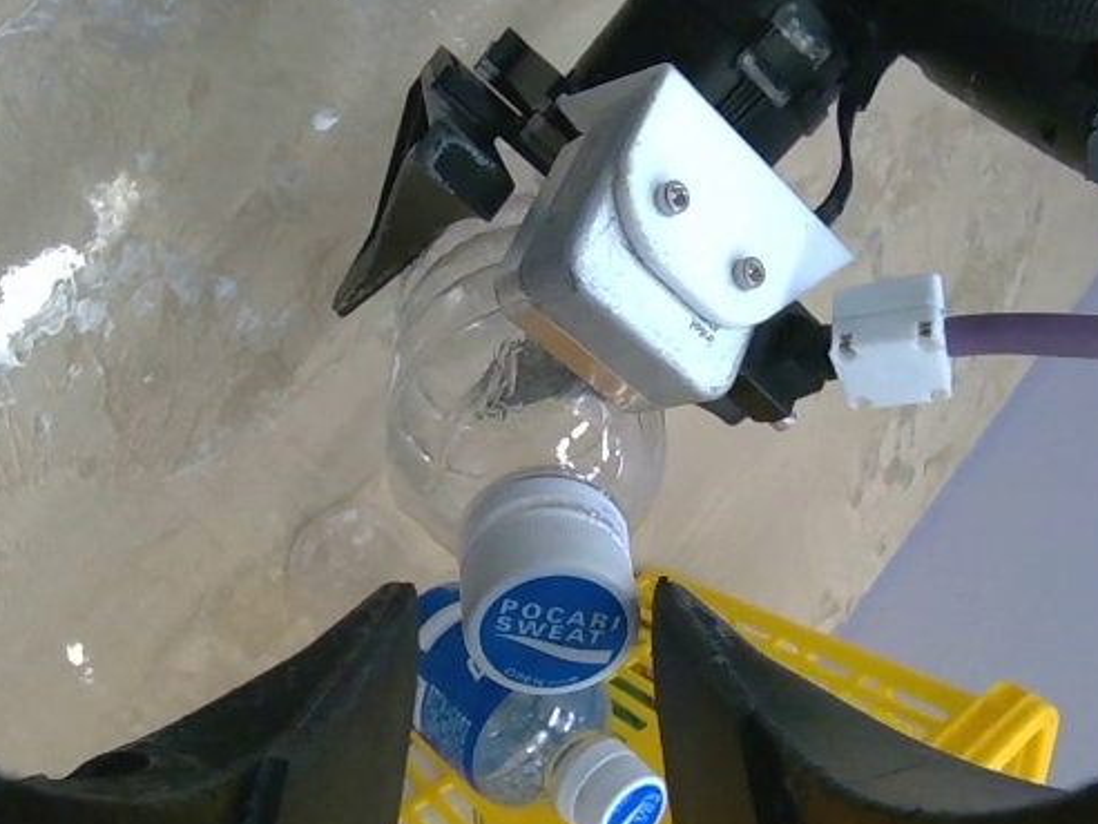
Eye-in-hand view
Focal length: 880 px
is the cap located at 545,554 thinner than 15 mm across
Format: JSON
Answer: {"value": false}
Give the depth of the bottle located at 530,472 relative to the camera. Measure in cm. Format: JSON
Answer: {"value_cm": 16.1}
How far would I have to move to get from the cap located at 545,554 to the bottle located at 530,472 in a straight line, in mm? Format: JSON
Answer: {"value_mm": 24}
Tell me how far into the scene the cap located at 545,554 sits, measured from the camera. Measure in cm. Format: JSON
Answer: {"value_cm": 14.1}
